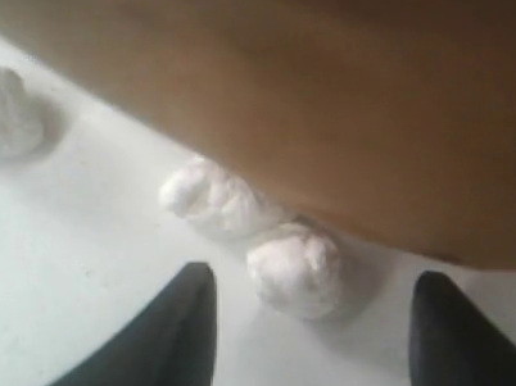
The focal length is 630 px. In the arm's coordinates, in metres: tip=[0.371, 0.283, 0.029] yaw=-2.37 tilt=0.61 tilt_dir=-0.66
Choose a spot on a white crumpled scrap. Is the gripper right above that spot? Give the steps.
White crumpled scrap: at (295, 269)
Where the gripper would land: (317, 311)
Offset right in the image ≈ -0.004 m
Offset up in the image ≈ 0.008 m
Image right, in the arm's axes = (cos(yaw), sin(yaw)) = (cos(-2.37), sin(-2.37)) = (-0.717, -0.697)
Image up, in the arm's axes = (-sin(yaw), cos(yaw)) = (0.697, -0.717)
Move = offset right × image right + offset up × image up = -0.004 × (-0.717, -0.697) + 0.008 × (0.697, -0.717) = (0.008, -0.003) m
Target = tip + move = (0.371, 0.283) + (0.008, -0.003) = (0.379, 0.280) m
Distance to move = √(0.008² + (-0.003)²) = 0.009 m
Lined up (within 0.02 m)? 0.009 < 0.02, so yes
